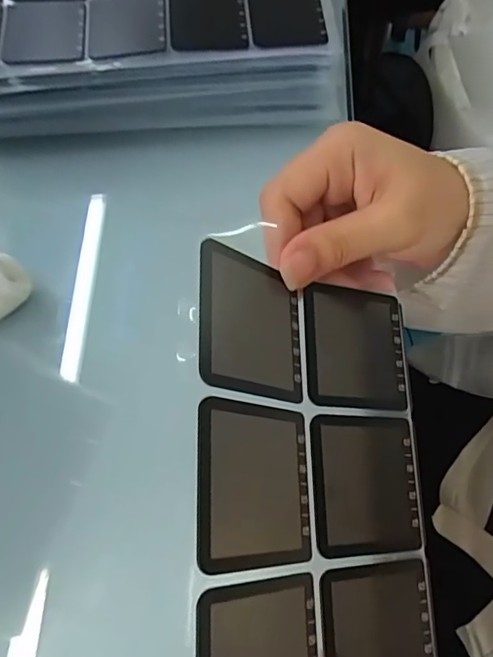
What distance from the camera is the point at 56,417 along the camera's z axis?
59.9cm

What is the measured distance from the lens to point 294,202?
21.8 cm

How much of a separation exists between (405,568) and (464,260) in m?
0.149

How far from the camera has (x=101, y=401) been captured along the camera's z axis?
62.4cm

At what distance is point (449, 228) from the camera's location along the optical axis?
0.219 m

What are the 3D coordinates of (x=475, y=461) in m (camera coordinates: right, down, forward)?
(0.179, 0.104, 0.348)

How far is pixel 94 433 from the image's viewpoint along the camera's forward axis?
24.32 inches

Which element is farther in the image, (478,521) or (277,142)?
(277,142)

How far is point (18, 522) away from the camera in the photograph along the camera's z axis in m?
0.558

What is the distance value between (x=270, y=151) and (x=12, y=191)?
8.09 inches

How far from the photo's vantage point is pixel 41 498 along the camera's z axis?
0.578 meters

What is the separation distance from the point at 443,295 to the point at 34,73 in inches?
11.76

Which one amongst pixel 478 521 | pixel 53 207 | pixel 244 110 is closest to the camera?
pixel 478 521

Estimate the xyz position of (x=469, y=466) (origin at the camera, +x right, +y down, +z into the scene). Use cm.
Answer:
(17.5, 10.9, 35.0)

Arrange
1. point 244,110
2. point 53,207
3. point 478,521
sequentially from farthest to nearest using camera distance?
point 53,207, point 244,110, point 478,521

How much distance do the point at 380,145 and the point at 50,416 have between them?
0.500m

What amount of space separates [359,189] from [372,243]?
0.088ft

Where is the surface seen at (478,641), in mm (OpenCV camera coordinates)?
(162, 219, 300)

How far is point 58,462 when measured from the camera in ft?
1.941

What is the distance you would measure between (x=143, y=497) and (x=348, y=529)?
440 millimetres

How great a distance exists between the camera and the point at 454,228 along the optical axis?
220 millimetres
